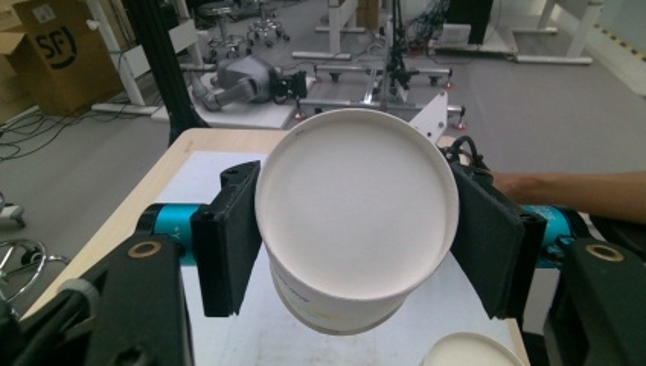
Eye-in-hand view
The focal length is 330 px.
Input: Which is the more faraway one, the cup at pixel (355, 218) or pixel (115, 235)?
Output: Probably pixel (115, 235).
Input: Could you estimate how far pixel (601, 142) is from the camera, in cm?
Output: I'd say 169.3cm.
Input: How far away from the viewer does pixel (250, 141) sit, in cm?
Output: Close to 68.6cm.
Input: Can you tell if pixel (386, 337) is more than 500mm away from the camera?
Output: no
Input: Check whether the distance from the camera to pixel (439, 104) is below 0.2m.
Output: no
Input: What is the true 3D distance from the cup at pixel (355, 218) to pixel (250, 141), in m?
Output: roughly 0.631m
